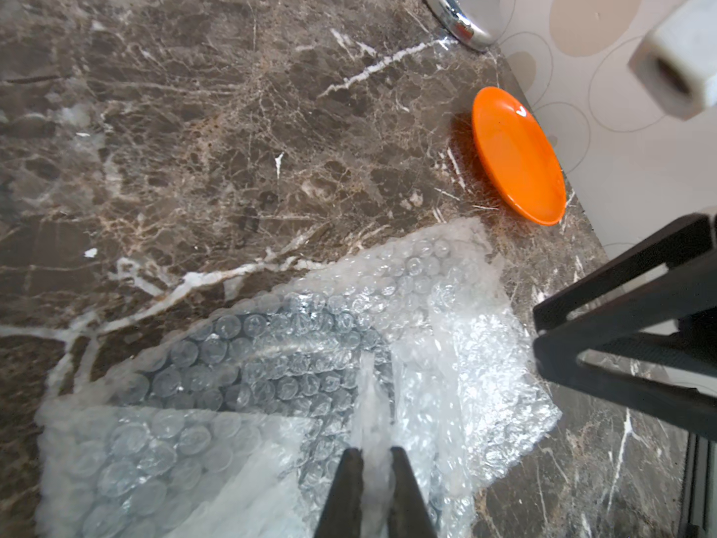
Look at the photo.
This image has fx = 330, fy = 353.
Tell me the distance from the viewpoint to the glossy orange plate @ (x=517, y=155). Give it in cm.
Roughly 36.1 centimeters.
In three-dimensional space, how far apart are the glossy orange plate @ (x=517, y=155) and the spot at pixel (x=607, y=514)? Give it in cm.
Around 32.7 centimeters, point to point.
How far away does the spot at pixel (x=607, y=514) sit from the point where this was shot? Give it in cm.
Maybe 26.6 centimeters.
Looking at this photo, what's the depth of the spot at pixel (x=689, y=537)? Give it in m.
Maybe 0.318 meters.
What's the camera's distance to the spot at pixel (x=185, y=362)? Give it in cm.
14.0 centimeters, roughly.
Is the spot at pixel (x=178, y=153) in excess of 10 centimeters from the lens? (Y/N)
Y
